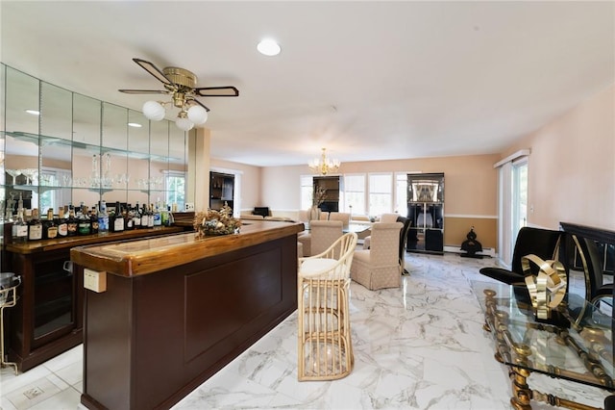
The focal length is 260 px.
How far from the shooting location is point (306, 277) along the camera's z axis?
1.93m

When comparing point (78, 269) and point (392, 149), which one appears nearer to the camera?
point (78, 269)

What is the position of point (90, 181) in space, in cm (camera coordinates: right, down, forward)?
(-233, -25, 282)

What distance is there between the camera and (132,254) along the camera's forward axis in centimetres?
133

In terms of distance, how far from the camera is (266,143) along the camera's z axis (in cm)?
508

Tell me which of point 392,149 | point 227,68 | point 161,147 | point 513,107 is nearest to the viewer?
point 227,68

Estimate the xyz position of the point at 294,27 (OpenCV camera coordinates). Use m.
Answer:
(-0.08, -1.11, 1.63)

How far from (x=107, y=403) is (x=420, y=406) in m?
1.90

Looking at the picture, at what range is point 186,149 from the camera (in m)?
3.89

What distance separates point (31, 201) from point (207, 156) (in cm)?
204

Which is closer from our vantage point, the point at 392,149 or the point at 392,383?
the point at 392,383

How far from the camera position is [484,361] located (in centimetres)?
213

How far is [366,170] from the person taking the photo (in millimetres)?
7355

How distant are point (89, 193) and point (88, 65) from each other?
4.37ft

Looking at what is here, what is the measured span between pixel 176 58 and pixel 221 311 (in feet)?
6.46

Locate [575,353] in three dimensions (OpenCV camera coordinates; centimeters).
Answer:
(167, 93, 164)

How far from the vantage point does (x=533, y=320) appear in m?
2.02

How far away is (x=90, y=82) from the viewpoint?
2.46 meters

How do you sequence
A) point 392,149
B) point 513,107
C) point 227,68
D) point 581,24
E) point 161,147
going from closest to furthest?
point 581,24 → point 227,68 → point 513,107 → point 161,147 → point 392,149

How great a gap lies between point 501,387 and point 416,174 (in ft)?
17.1

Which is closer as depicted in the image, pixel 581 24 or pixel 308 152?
pixel 581 24

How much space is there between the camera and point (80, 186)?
107 inches

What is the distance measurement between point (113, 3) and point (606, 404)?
3.12 meters
